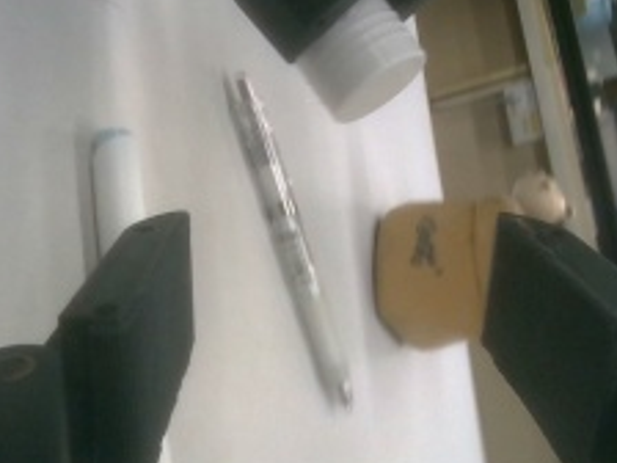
The spot at pixel <475, 97> — depth? Measure in millimetres. A rough figure will do. Spell it out.
One thousand eight hundred millimetres
How far back from the spot at pixel <263, 108> is the spot at pixel <364, 227> along the optical axis? Measure in millimetres. A rough figure will do. Spell it out.
Eighty-eight millimetres
Which is more close to camera, the spot at pixel <466, 384> or the spot at pixel <86, 431>?
The spot at pixel <86, 431>
Give me the direct distance from the spot at pixel <475, 97> to the spot at pixel <466, 384>. Measure in millimetres. A rough figure will do. Spell it out.
One thousand four hundred sixty-three millimetres
Estimate the distance from the camera to the spot at pixel <378, 326>. Measure in millimetres. A rough figure will do. Spell it out.
Three hundred thirty-six millimetres
Tell me the distance from the camera to the spot at pixel <304, 114>. Measure in millimetres. A rough figure will do. Spell it out.
Two hundred ninety-eight millimetres
